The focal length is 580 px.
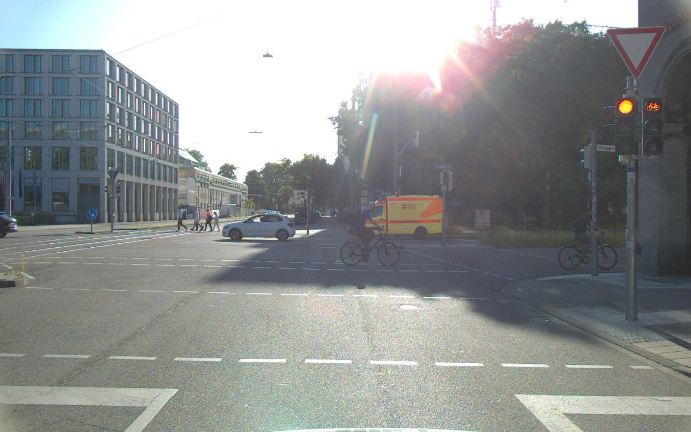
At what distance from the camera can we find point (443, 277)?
14.9m

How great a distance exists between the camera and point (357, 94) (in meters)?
51.4

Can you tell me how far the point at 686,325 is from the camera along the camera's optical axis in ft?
26.3

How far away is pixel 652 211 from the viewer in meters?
14.0

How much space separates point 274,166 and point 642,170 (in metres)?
67.0

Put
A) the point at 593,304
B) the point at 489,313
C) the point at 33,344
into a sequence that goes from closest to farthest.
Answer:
the point at 33,344, the point at 489,313, the point at 593,304

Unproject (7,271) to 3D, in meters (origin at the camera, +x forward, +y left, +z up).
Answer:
(13.94, 8.25, -1.36)

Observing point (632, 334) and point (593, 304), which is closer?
point (632, 334)

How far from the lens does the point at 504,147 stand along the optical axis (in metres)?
42.7

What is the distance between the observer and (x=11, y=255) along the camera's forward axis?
64.3 feet

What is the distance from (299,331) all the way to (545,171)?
44514 mm

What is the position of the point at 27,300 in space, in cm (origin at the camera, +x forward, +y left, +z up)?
(975, 543, -141)

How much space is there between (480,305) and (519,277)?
4960 millimetres

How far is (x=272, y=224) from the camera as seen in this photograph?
105 feet

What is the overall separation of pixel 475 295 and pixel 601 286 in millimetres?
2716

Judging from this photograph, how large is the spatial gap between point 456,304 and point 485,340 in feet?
9.80

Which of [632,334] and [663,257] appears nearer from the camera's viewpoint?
[632,334]

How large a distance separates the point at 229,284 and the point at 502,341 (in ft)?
22.3

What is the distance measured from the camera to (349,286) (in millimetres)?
12717

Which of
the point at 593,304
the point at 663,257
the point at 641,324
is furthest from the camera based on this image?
the point at 663,257

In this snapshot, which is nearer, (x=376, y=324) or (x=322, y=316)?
(x=376, y=324)

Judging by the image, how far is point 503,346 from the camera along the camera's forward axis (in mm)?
7153

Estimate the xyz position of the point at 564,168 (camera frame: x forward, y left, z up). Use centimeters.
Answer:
(4294, -1577, 308)
